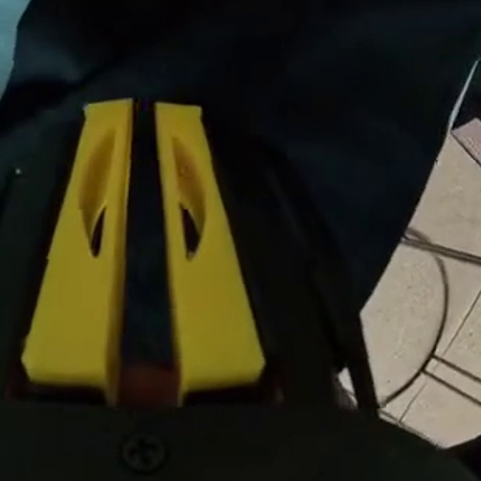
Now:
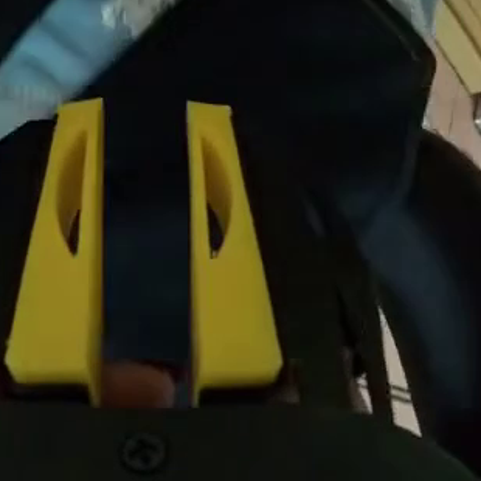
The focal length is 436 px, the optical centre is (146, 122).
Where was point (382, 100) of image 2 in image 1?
out of view
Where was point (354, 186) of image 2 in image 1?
out of view
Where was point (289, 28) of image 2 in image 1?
out of view
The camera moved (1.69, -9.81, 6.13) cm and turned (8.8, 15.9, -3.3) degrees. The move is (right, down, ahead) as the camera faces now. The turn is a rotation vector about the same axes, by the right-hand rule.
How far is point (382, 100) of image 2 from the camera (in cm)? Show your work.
Same point in image 1: out of view, so can't triangulate
Depth by eye ≈ 38.2 cm
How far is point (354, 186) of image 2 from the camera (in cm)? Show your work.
Same point in image 1: out of view, so can't triangulate
Depth by eye ≈ 33.8 cm
